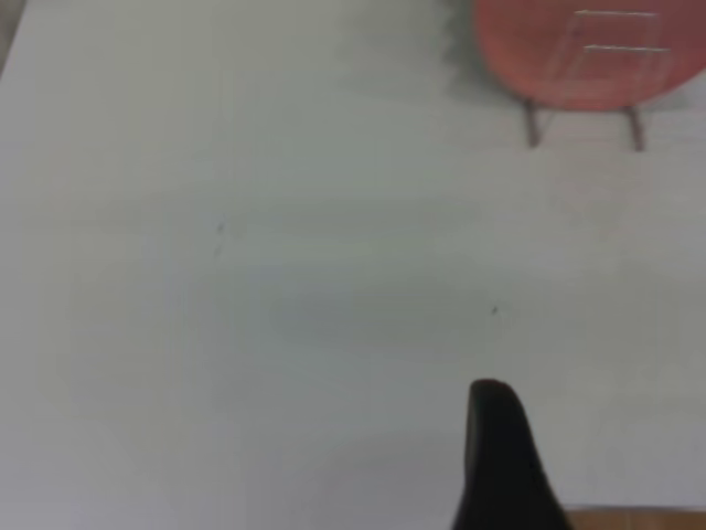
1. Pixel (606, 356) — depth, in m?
0.466m
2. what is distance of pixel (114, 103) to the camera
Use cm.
57.6cm
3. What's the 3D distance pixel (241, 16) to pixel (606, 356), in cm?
43.1cm
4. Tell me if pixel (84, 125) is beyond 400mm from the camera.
Yes
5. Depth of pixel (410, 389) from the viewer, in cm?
45.8cm
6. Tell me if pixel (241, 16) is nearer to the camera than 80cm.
Yes
